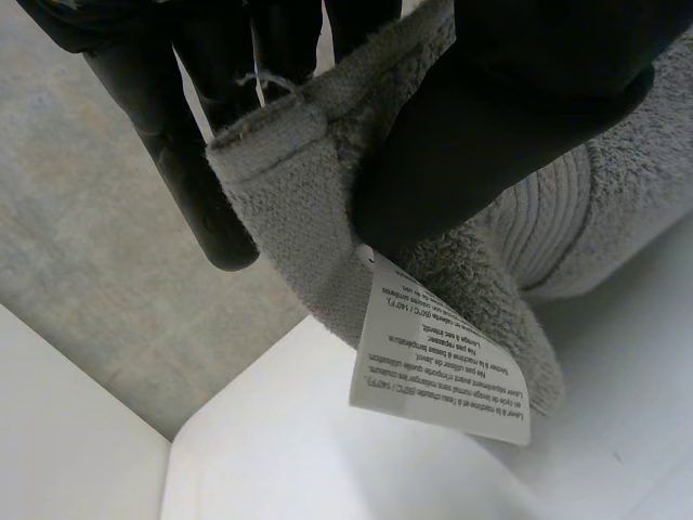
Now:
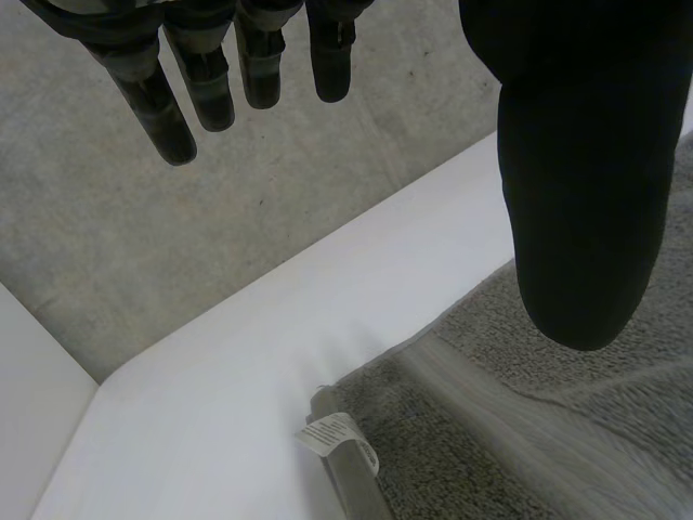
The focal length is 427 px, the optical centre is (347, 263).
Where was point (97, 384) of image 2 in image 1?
[169, 441]
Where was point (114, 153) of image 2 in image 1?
[157, 231]
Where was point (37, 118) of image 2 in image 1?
[86, 212]
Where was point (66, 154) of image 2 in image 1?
[115, 239]
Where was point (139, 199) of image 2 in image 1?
[184, 268]
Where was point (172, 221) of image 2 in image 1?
[216, 283]
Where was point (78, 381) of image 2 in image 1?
[154, 442]
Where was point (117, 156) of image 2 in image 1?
[160, 233]
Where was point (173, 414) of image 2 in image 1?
[259, 469]
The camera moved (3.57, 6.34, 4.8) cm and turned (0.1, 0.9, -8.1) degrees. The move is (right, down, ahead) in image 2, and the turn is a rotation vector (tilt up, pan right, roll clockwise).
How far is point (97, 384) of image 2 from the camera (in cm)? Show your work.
Same point in image 1: (169, 441)
Lens distortion: small
Corrected for the turn = (169, 441) rotated by (-0.1, -0.9, 8.1) degrees = (137, 416)
Disparity in x = 137 − 97 = 40 px
Pixels from centre = 137 − 347 = -210 px
Depth = (focal length × move right − pixels from centre × move ahead) ÷ disparity = (427 × 3.57 − (-210) × 4.8) ÷ 40 = (1524.39 − (-1008)) ÷ 40 = 2532.39 ÷ 40 = 63.3 cm
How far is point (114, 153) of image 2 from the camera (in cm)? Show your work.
Same point in image 1: (157, 231)
Lens distortion: small
Corrected for the turn = (157, 231) rotated by (-0.1, -0.9, 8.1) degrees = (155, 204)
Disparity in y = 204 − 153 = 51 px
Pixels from centre = 204 − 263 = -59 px
Depth = (focal length × move down − pixels from centre × move ahead) ÷ disparity = (427 × 6.34 − (-59) × 4.8) ÷ 51 = (2707.18 − (-283.2)) ÷ 51 = 2990.38 ÷ 51 = 58.6 cm
